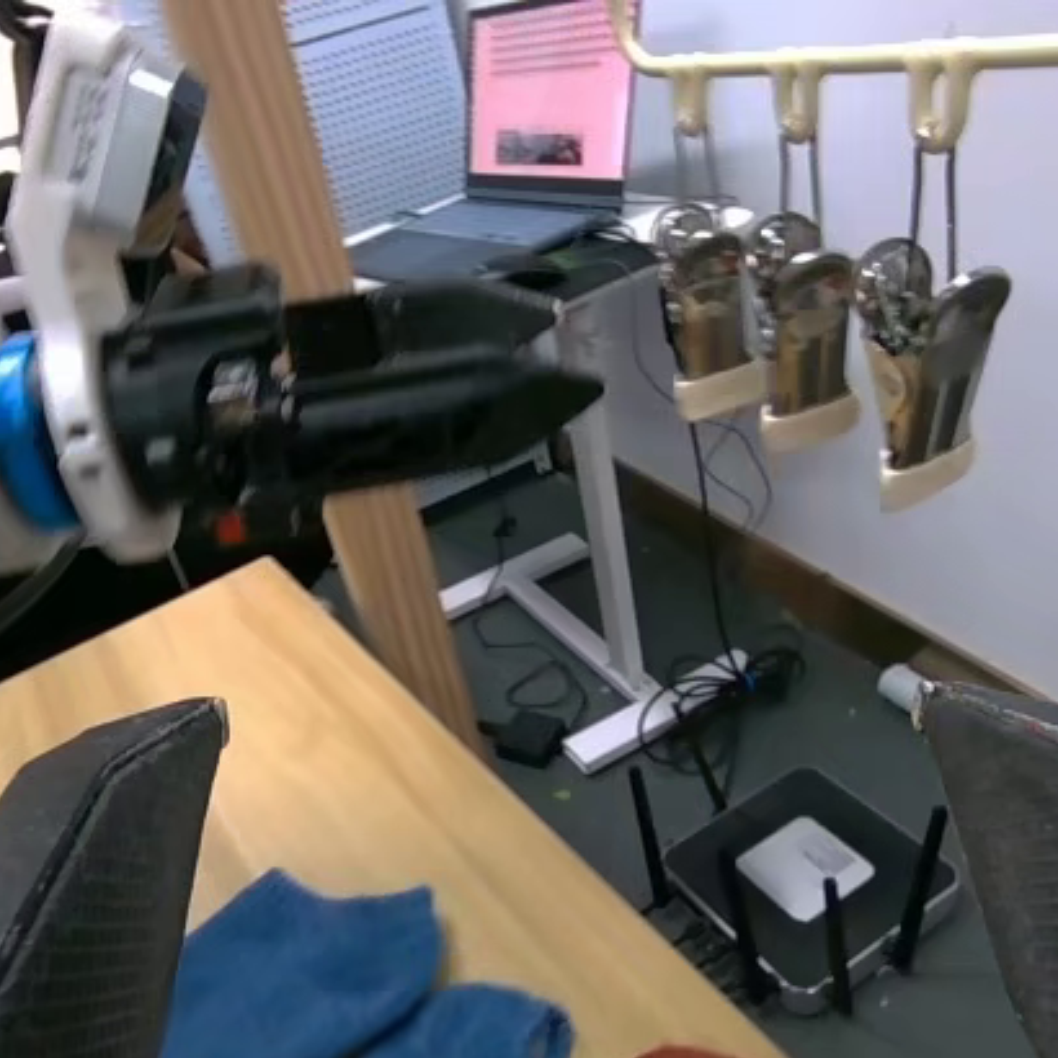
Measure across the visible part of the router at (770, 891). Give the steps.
True size ~ 29.3 cm
Opposite edges: (654, 891), (958, 891)
Size in pixels = 958 - 654 = 304 px
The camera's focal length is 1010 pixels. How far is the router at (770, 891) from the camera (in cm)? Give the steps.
Depth = focal length * true size / size in pixels = 1010 * 29.3 / 304 = 97.3 cm
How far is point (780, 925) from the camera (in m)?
0.963
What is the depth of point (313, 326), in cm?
25.2
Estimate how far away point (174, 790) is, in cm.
8.9
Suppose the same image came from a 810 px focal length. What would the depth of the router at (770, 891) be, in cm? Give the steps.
Depth = focal length * true size / size in pixels = 810 * 29.3 / 304 = 78.1 cm
